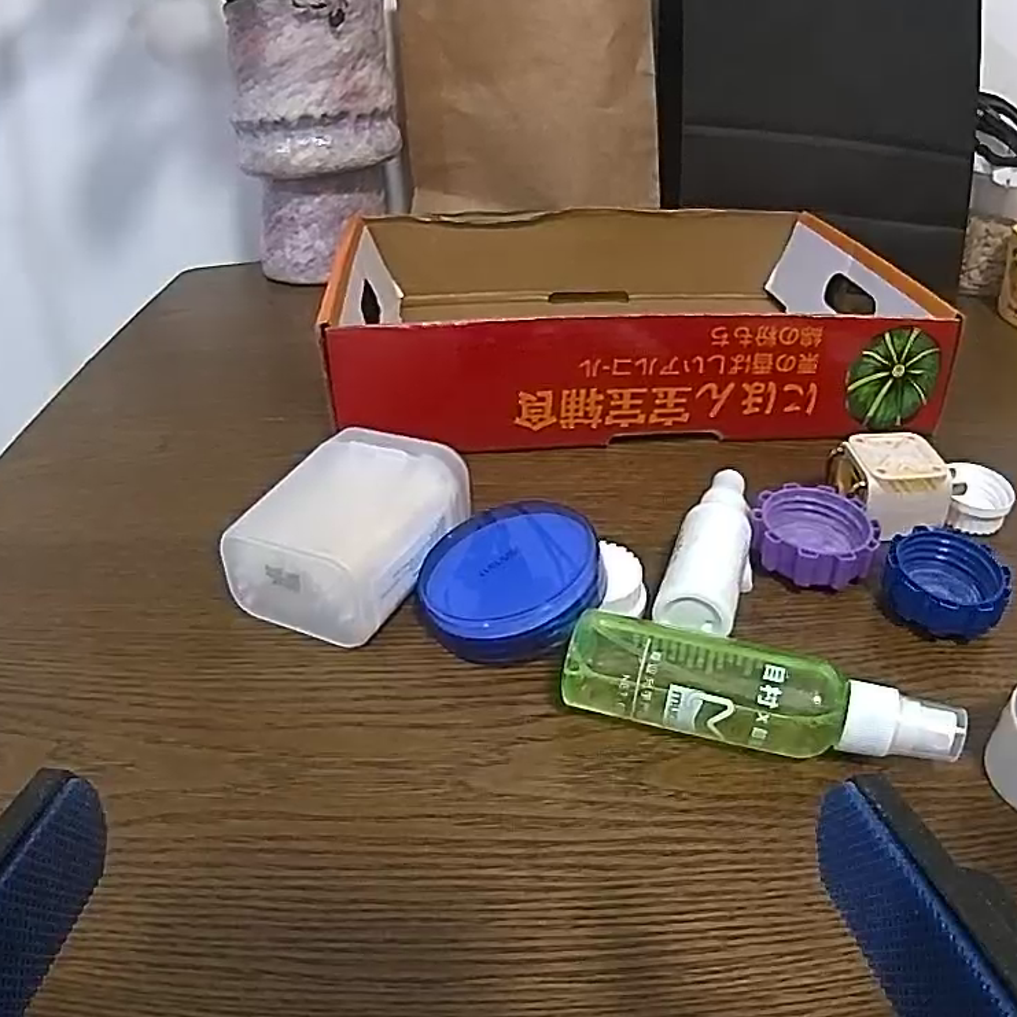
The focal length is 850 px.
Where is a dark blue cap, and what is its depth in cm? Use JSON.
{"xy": [505, 590], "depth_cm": 28.2}
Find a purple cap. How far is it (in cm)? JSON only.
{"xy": [810, 534], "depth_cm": 31.7}
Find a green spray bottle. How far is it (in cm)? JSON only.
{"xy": [666, 677], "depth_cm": 24.0}
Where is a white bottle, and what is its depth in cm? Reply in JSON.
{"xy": [711, 566], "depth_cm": 28.3}
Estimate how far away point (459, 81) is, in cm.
60.1
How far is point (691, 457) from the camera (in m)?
0.40
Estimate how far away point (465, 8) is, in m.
0.57
